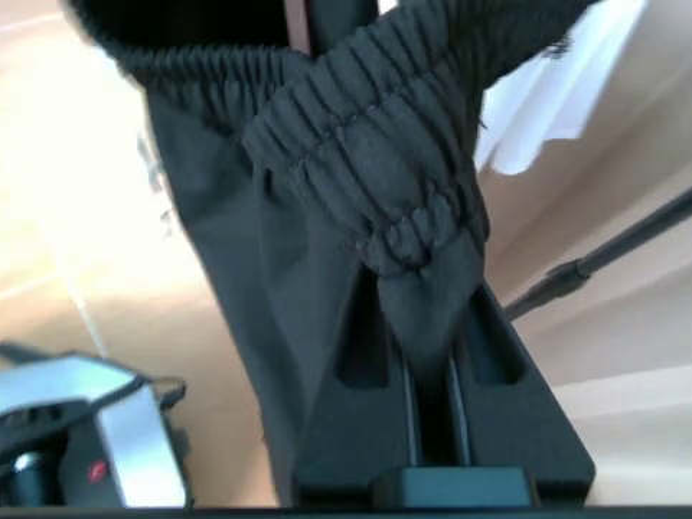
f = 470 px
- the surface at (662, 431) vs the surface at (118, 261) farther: The surface at (118, 261)
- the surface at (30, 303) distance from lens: 1.21 metres
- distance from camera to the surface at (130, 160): 1.40 metres
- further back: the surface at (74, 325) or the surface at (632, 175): The surface at (74, 325)
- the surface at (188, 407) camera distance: 1.19 metres
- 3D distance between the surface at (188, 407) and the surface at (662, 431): 1.04 metres
